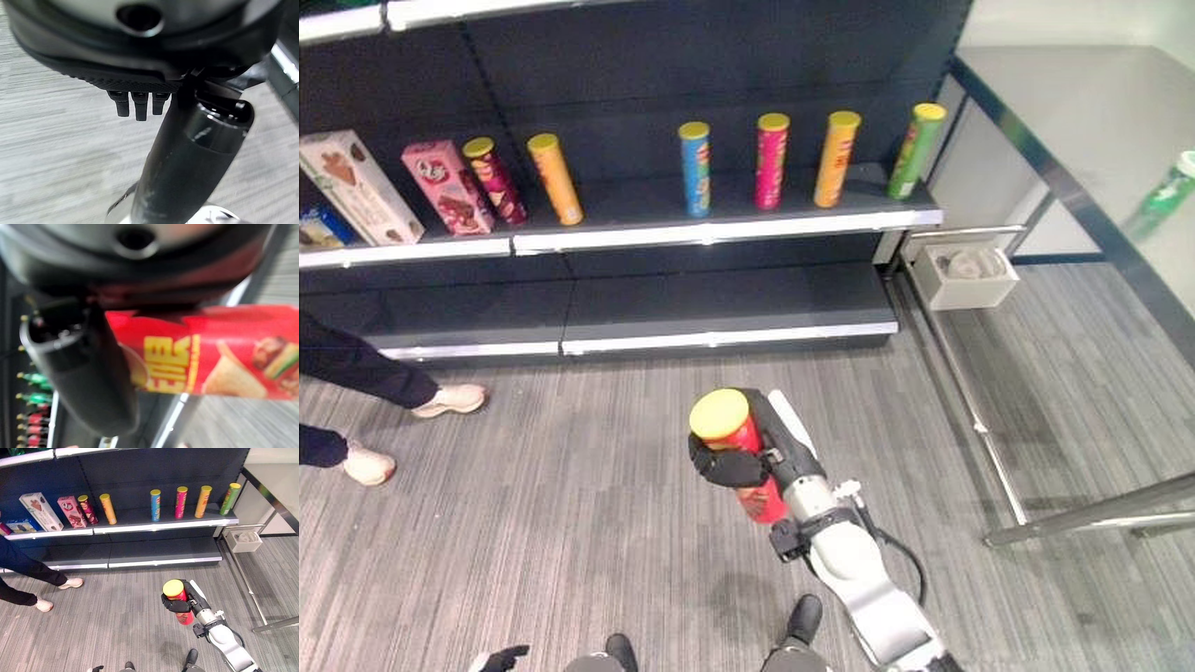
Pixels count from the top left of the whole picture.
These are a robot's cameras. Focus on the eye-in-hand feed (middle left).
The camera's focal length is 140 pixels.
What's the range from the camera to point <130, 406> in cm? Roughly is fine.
7
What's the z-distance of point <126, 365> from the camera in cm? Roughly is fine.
7
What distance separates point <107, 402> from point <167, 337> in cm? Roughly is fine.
4
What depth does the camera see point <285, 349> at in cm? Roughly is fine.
6
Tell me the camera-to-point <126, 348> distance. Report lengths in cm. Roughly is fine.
7
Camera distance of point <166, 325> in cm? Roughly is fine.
7
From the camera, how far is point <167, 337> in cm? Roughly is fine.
7
